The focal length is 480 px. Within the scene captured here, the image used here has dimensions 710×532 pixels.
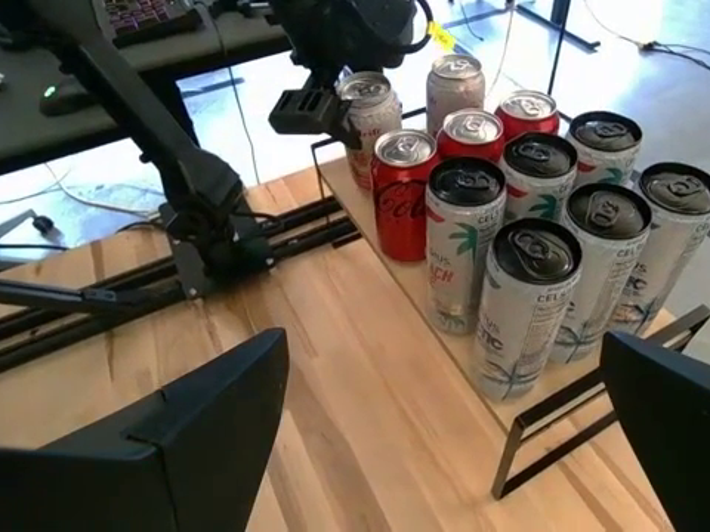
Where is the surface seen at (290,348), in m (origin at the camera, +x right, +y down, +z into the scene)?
(-0.078, 0.103, 0.614)

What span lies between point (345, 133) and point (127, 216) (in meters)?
1.909

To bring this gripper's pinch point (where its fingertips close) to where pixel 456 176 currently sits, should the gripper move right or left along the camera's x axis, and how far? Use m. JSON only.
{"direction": "right", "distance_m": 0.048}

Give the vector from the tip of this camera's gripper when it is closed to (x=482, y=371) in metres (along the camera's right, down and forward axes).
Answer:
(0.076, 0.063, 0.255)

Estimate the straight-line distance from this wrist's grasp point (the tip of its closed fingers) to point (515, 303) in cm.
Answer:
18.9

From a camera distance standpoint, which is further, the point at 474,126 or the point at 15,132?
the point at 15,132

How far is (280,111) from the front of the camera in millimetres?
415

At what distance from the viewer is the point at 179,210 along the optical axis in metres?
0.596

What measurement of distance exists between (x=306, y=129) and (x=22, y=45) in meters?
0.996

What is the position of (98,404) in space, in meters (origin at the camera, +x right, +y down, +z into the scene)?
(-0.297, 0.161, 0.594)

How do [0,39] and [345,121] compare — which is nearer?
[345,121]

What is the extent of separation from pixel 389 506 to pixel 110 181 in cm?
225.6

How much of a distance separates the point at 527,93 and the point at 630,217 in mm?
217

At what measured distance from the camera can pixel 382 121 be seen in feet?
1.590

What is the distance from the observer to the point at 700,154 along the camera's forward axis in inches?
81.89

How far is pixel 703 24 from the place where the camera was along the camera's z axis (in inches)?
114.10

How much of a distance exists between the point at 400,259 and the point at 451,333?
10.0 cm

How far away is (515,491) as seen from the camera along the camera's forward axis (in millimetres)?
466

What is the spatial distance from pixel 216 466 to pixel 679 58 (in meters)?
3.520

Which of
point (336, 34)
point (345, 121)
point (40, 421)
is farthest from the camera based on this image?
point (40, 421)

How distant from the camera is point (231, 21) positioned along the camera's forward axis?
0.951 meters

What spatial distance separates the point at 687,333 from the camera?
38.4 cm

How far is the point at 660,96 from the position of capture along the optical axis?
95.52 inches

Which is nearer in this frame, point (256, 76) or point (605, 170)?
point (605, 170)

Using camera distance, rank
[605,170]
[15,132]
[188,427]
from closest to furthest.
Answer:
[188,427] < [605,170] < [15,132]

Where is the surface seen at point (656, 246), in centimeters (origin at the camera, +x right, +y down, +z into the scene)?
(20.8, -1.4, 30.9)

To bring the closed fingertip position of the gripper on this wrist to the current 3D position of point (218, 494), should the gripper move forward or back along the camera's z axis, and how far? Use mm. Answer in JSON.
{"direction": "back", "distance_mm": 30}
